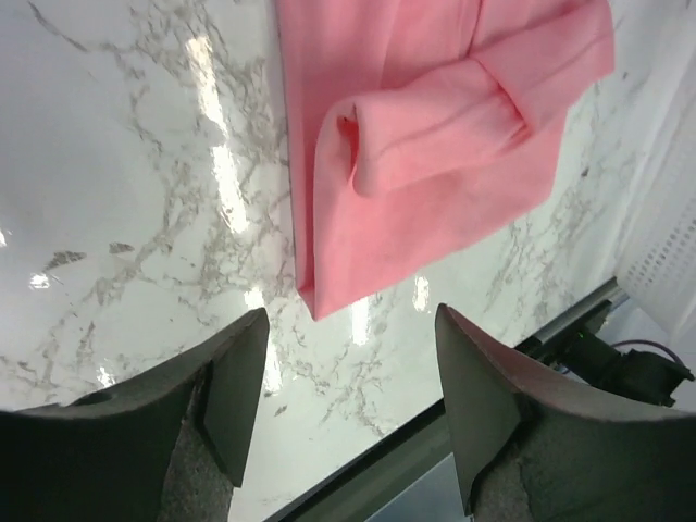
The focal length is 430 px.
(1) How far ahead of your fingertips is the pink cloth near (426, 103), counting only the way the gripper faces, in centimetres? A rough figure will do. Tell me briefly.
Solution: Something like 9 cm.
(2) How far sideways must you move the gripper to be aligned with the pink cloth, in centimetres? A rough figure will do. Tell me briefly.
Solution: 3 cm right, roughly.
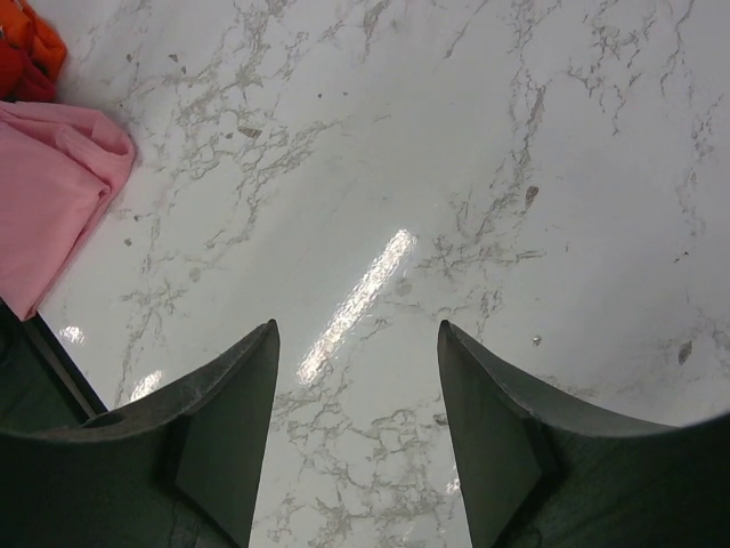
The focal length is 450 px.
(3) How far ahead of your fingertips is the pink cloth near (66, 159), counting only the way the gripper faces, in centimetres? A rough figure will do. Tell me briefly.
Solution: Something like 27 cm.
(4) How far sideways must you move the gripper to be aligned with the pink cloth, in centimetres? A rough figure will do. Tell me briefly.
Solution: 27 cm left, roughly.
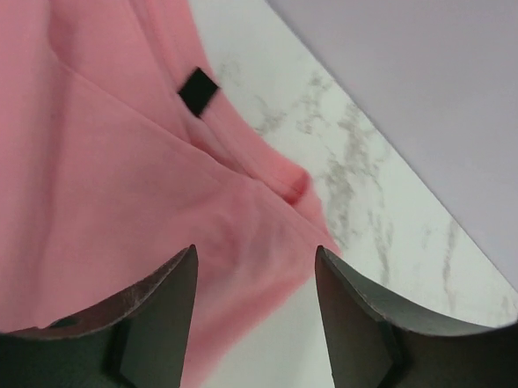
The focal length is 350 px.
(5) How far ahead of your fingertips is the pink cloth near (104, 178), counting only the way the gripper faces, in centimetres? A rough figure will do. Tell me briefly.
Solution: Something like 3 cm.
(6) How far sideways must you move the gripper to be aligned with the pink cloth, in centimetres? A rough figure will do. Tell me briefly.
Solution: 7 cm left, roughly.
